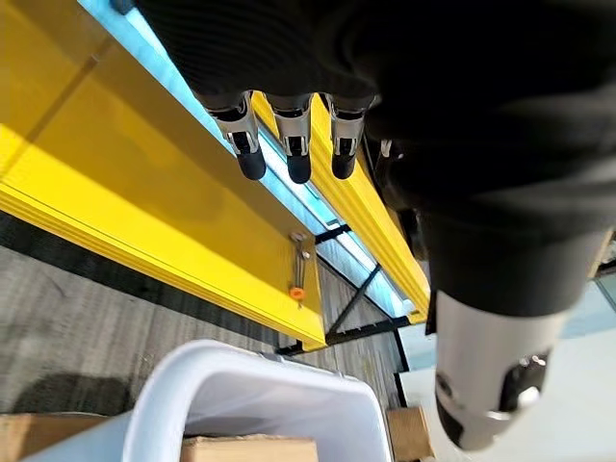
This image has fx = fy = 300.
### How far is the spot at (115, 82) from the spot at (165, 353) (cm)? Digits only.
55.4

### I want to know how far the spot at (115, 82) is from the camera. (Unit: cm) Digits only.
57.8

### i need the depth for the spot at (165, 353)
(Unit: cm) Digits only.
66.3

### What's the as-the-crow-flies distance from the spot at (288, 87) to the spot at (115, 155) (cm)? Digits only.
56.4

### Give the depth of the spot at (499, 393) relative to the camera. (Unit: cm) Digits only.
7.1

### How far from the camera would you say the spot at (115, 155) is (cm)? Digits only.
52.3

